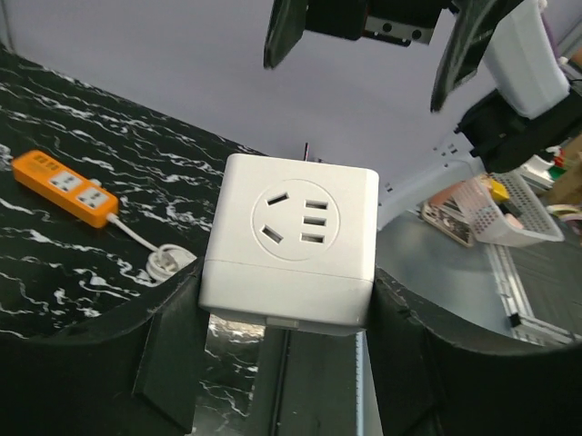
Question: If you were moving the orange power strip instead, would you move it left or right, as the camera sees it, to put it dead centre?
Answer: right

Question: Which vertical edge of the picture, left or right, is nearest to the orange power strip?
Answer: left

